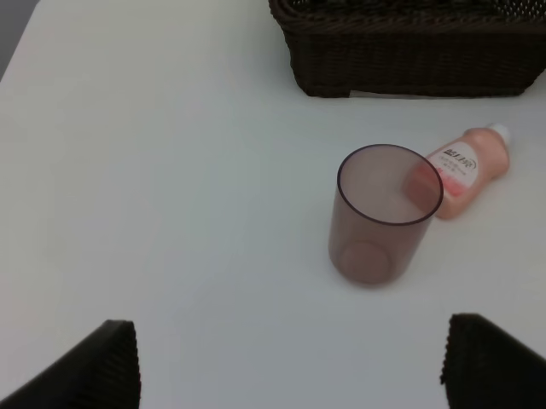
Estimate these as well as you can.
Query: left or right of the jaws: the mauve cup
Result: right
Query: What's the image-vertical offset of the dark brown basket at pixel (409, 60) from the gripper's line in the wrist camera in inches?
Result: 0.5 inches up
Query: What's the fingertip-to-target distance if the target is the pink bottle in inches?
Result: 13.4 inches
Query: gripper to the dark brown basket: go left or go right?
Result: right
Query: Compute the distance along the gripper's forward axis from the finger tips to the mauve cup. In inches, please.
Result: 9.8 inches
